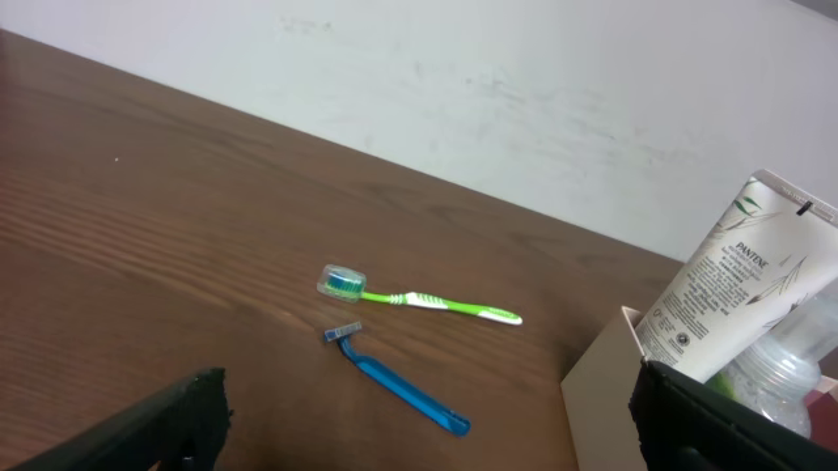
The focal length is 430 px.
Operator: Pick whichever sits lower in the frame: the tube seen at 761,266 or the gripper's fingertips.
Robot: In the frame, the gripper's fingertips appear lower than the tube seen at 761,266.
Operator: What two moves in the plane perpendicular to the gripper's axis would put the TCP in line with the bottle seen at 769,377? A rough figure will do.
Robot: Aligning the claw with the bottle seen at 769,377 in the tool frame takes 8 in to the right and 4 in down.
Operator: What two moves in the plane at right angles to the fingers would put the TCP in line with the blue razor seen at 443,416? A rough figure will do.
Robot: Go 1 in to the right and 6 in down.
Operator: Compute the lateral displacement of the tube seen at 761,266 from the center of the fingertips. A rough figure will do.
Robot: Probably 7 in to the right.
